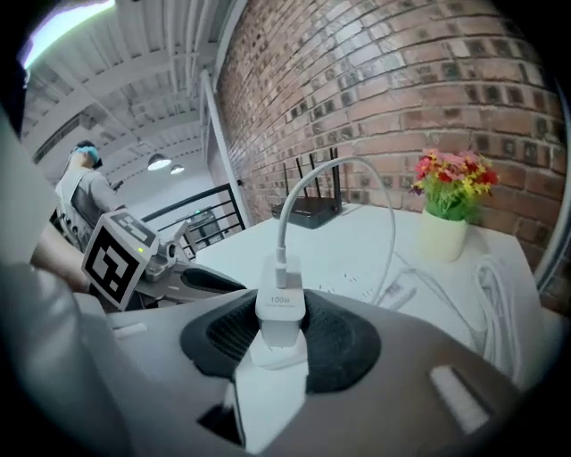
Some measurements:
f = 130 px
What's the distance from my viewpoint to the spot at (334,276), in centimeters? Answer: Approximately 21.7 centimeters.
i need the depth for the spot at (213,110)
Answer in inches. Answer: Approximately 45.0 inches.
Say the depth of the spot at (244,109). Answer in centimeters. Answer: Approximately 87.7 centimeters.
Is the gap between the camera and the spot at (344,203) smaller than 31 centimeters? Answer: No.
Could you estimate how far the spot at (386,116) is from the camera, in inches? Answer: Approximately 10.5 inches.
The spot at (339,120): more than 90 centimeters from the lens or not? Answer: No.
